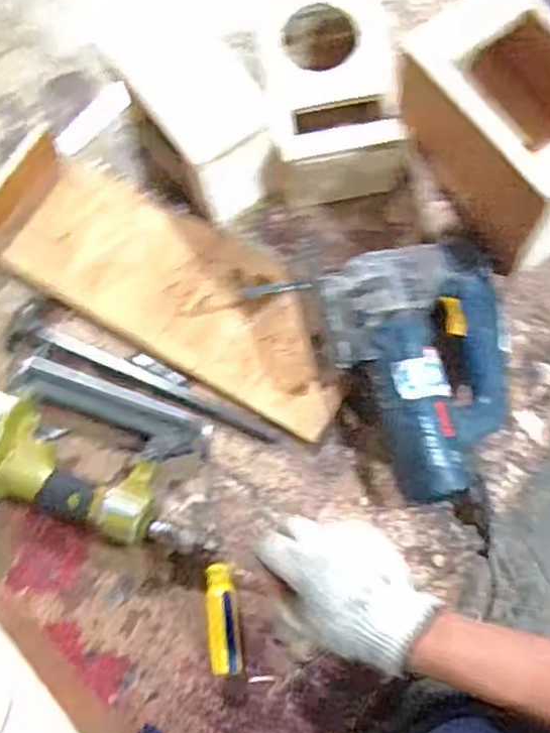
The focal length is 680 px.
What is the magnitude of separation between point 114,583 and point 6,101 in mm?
533

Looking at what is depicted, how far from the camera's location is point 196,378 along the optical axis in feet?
2.24

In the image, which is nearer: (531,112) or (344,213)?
(531,112)

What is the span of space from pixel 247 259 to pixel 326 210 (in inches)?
4.02

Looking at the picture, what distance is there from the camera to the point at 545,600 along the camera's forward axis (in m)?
1.25

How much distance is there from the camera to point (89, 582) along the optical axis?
0.63m

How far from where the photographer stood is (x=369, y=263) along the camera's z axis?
621 mm

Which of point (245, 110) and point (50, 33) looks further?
point (50, 33)

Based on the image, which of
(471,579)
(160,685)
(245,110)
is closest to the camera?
(160,685)

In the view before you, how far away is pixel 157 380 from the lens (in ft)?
2.23

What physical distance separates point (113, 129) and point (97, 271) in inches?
6.69

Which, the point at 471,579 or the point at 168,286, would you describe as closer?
the point at 168,286

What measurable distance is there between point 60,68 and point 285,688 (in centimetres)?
69.6

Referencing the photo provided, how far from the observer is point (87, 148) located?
2.433 ft

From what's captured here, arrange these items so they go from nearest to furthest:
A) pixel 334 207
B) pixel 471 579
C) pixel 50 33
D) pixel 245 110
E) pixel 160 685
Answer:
pixel 160 685 → pixel 245 110 → pixel 334 207 → pixel 50 33 → pixel 471 579

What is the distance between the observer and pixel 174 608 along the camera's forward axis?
622 millimetres

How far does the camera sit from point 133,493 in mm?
621

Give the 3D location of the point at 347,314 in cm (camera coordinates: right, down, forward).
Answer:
(6.5, -4.6, 61.1)

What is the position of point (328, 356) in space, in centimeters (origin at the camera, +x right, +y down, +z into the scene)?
(4.9, -0.9, 61.8)

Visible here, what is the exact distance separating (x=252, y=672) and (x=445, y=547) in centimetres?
20.9

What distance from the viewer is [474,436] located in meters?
0.61

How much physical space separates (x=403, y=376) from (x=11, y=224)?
16.81 inches

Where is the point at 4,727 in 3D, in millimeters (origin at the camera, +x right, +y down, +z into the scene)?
(-213, 284, 527)
